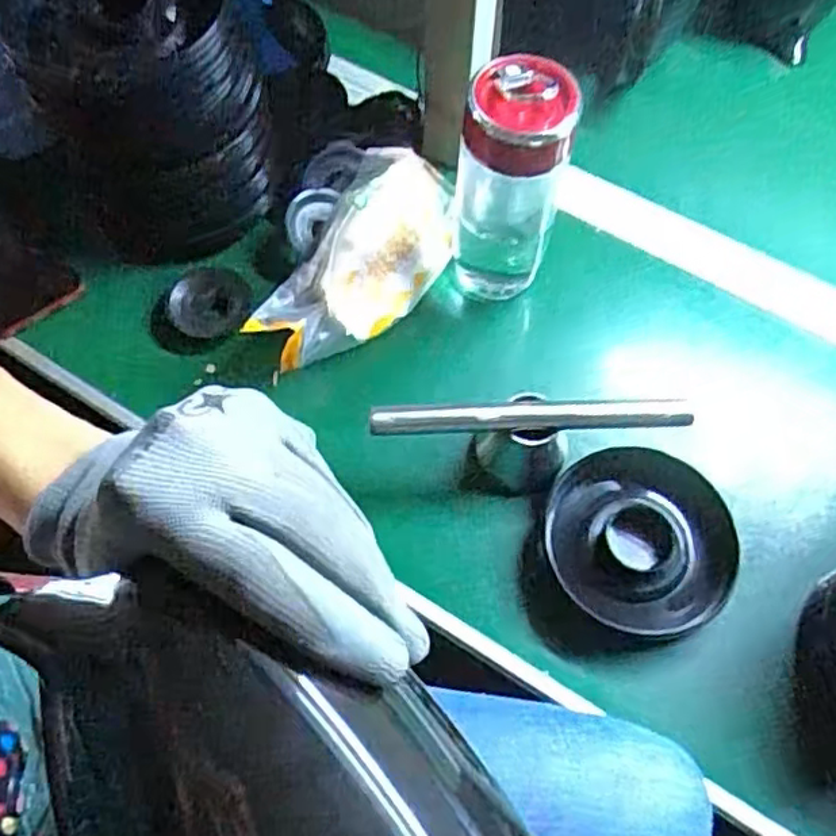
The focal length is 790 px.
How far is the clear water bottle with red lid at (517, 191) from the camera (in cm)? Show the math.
Edges: (537, 56), (475, 298)
True span ≈ 17.2 cm
Span in pixels = √((537 - 475)² + (298 - 56)²) = 250 px
Depth = focal length · true span / span in pixels = 790 · 17.2 / 250 = 54.4 cm
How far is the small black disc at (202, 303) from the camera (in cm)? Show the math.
Edges: (164, 304), (251, 304)
True span ≈ 6.5 cm
Span in pixels = 251 - 164 = 87 px
Depth = focal length · true span / span in pixels = 790 · 6.5 / 87 = 59.0 cm
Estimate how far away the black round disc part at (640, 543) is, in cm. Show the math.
Edges: (541, 543), (739, 543)
True span ≈ 12.8 cm
Span in pixels = 739 - 541 = 198 px
Depth = focal length · true span / span in pixels = 790 · 12.8 / 198 = 51.1 cm
